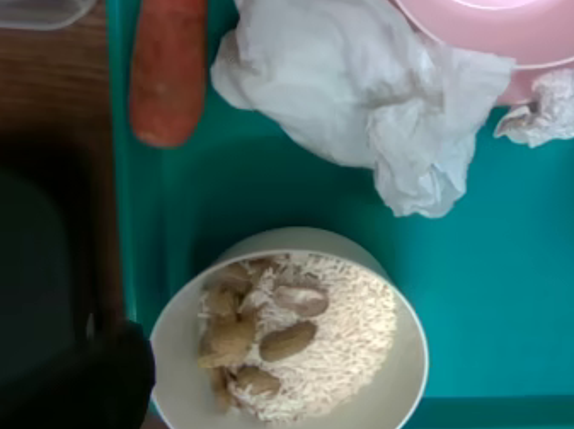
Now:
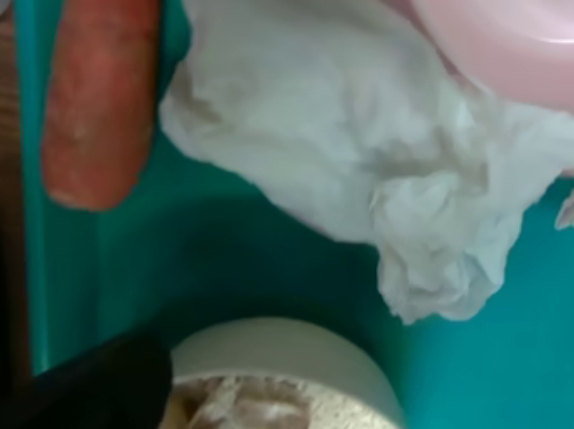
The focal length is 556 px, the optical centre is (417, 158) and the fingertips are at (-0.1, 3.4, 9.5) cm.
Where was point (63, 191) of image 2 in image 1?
[148, 132]
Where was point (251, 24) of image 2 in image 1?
[282, 7]
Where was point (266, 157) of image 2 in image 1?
[291, 101]
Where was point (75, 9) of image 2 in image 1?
[153, 2]
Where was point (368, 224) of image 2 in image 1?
[365, 146]
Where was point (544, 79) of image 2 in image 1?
[481, 34]
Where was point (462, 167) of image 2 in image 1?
[427, 96]
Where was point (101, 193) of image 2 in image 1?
[175, 132]
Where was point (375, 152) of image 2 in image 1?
[367, 92]
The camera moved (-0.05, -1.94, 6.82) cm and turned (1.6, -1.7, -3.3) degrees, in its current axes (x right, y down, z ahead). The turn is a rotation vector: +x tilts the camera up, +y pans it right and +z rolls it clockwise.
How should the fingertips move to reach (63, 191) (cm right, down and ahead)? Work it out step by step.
Match in image 1: (148, 132)
Lens distortion: small
With the camera's turn undone = (148, 132) rotated by (-1.6, 1.7, 3.3) degrees = (170, 133)
Disparity in x = 170 - 63 = 107 px
Pixels from centre = 170 - 417 = -247 px
Depth = (focal length * move right - pixels from centre * move ahead) / disparity = (556 * (-0.05) - (-247) * 6.82) / 107 = (-27.8 - (-1684.54)) / 107 = 1656.74 / 107 = 15.5 cm
Right of the camera = (x - centre x) * depth / focal length = (63 - 417) * 15.5 / 556 = -9.9 cm
Down from the camera = (y - centre y) * depth / focal length = (191 - 158) * 15.5 / 556 = 0.9 cm
From the fingertips = (right, down, depth) - fingertips = (-9.9, 0.9, 15.5) - (-0.1, 3.4, 9.5) = (-9.8, -2.5, 6.0) cm
If I closed now, would that point be between the fingertips? no
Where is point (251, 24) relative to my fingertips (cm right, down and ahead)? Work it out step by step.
Match in image 1: (282, 7)
Lens distortion: small
With the camera's turn undone = (282, 7) rotated by (-1.6, 1.7, 3.3) degrees = (309, 18)
Disparity in x = 309 - 251 = 58 px
Pixels from centre = 309 - 417 = -108 px
Depth = (focal length * move right - pixels from centre * move ahead) / disparity = (556 * (-0.05) - (-108) * 6.82) / 58 = (-27.8 - (-736.56)) / 58 = 708.76 / 58 = 12.2 cm
Right of the camera = (x - centre x) * depth / focal length = (251 - 417) * 12.2 / 556 = -3.6 cm
Down from the camera = (y - centre y) * depth / focal length = (24 - 158) * 12.2 / 556 = -2.9 cm
From the fingertips = (right, down, depth) - fingertips = (-3.6, -2.9, 12.2) - (-0.1, 3.4, 9.5) = (-3.5, -6.3, 2.7) cm
If I closed now, would that point be between the fingertips? no
